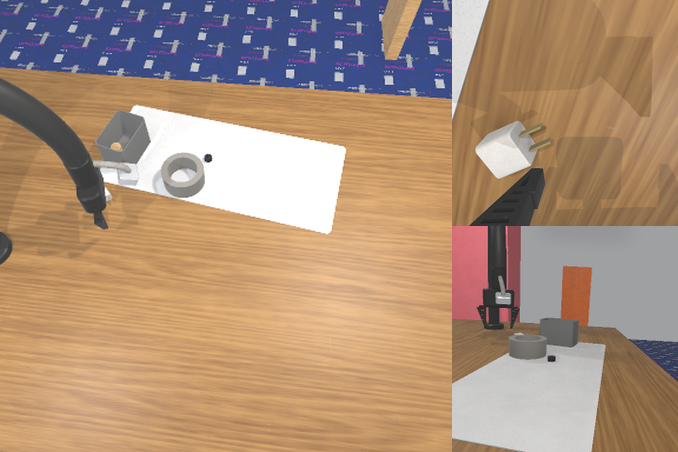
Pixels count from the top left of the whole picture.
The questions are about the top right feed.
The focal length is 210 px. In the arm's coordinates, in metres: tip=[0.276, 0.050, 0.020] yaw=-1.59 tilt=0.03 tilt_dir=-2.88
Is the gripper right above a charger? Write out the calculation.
Charger: at (509, 148)
Going straight down, the gripper lands at: (609, 134)
Gap right in the image ≈ -0.066 m
Gap up in the image ≈ 0.006 m (measured in the arm's xy plane; from this camera angle, the point appears below the landing spot)
Image right, in the arm's axes = (cos(yaw), sin(yaw)) = (cos(-1.59), sin(-1.59)) = (-0.019, -1.000)
Image up, in the arm's axes = (-sin(yaw), cos(yaw)) = (1.000, -0.019)
Move = gap right * image right + gap up * image up = -0.066 * (-0.019, -1.000) + 0.006 * (1.000, -0.019) = (0.007, 0.066) m
Target = tip + move = (0.276, 0.050) + (0.007, 0.066) = (0.283, 0.116) m
Length of the move = sqrt(0.007^2 + 0.066^2) = 0.066 m
Lined up (within 0.02 m)? 0.066 >= 0.02, so no
